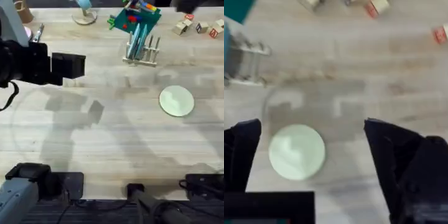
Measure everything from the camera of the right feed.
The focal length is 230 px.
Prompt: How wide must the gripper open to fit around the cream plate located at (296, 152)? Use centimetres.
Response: It measures about 11.8 cm.

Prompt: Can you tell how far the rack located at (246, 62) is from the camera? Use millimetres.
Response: Depth: 462 mm.

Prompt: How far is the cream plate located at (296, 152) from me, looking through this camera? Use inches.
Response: 18.5 in from the camera.

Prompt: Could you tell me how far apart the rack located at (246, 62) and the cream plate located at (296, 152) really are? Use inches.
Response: It comes to 8.3 in.

